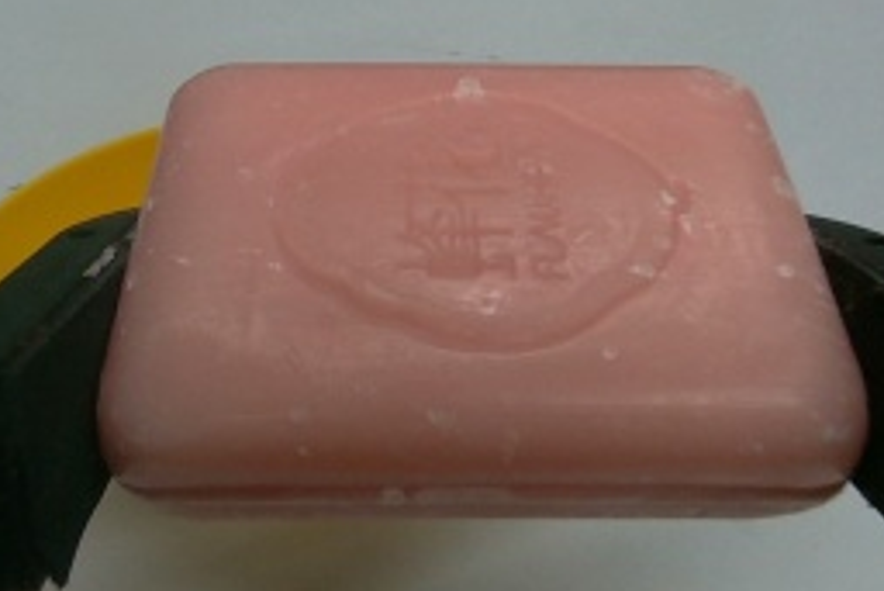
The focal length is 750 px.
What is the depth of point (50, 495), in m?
0.064
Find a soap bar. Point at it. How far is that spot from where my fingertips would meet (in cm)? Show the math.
Where the fingertips would meet: pixel (454, 257), depth ~ 11.4 cm
Soap bar: pixel (478, 312), depth ~ 6.7 cm
Forward = object depth - fingertip depth = 6.7 - 11.4 = -4.7 cm
Right of the fingertips ~ -0.2 cm
Down from the fingertips ~ 0.2 cm
Distance = sqrt(forward**2 + right**2 + down**2) = sqrt((-4.7)**2 + (-0.2)**2 + 0.2**2) = 4.7 cm
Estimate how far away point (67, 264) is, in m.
0.077
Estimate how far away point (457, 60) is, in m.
0.261
